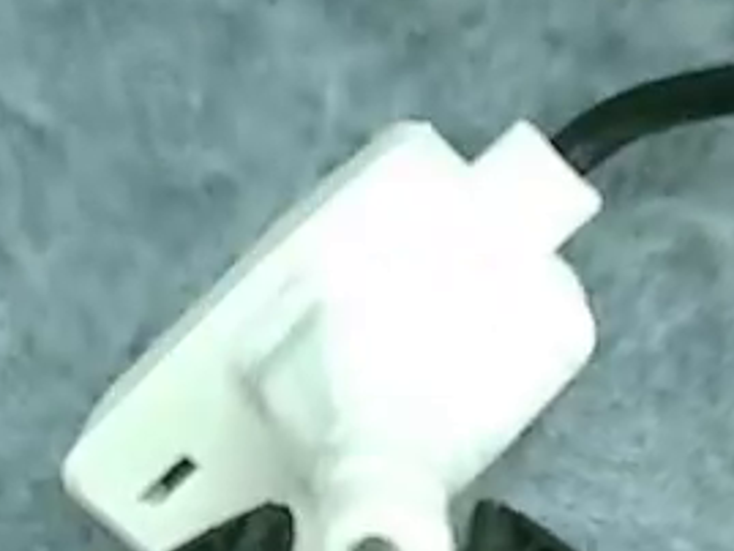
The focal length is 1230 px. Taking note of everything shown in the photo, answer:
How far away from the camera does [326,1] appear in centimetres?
12.2

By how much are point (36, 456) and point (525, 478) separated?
55 millimetres

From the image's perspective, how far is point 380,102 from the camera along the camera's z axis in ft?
0.41

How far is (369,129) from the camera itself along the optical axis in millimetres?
126

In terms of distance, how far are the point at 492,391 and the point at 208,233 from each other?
0.04 m

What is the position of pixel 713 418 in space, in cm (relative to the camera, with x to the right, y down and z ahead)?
(3.7, 1.5, 13.2)

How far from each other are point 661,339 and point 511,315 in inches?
0.91

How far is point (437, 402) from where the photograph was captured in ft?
0.36

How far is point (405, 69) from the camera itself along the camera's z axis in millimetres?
124

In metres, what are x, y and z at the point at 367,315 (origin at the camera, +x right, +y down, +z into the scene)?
(0.000, 0.004, 0.111)

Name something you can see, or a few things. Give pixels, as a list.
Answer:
- white plug (388, 366)

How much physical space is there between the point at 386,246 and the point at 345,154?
0.02 m

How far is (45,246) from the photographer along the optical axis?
0.429 feet

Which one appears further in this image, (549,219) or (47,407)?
(47,407)

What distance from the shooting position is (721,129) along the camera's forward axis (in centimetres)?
12.3

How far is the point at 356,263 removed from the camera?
0.377 ft
